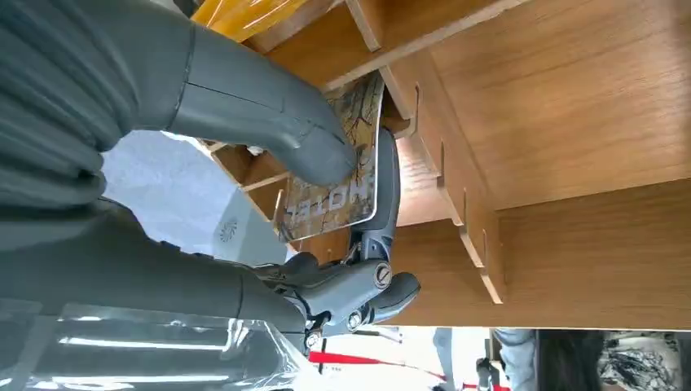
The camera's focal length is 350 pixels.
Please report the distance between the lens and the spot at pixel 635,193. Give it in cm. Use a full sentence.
The spot at pixel 635,193 is at a depth of 18.1 centimeters.

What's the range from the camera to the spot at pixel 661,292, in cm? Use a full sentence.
The distance from the camera to the spot at pixel 661,292 is 15.7 centimeters.

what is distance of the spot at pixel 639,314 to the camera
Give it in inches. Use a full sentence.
Along the camera's viewing axis, the spot at pixel 639,314 is 6.2 inches out.

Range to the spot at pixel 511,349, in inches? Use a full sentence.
Seen from the camera, the spot at pixel 511,349 lies at a depth of 26.9 inches.

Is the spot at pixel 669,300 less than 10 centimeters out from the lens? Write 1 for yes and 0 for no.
0

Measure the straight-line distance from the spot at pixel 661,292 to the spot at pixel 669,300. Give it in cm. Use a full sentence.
The vector from the spot at pixel 661,292 to the spot at pixel 669,300 has a length of 0.4 centimeters.

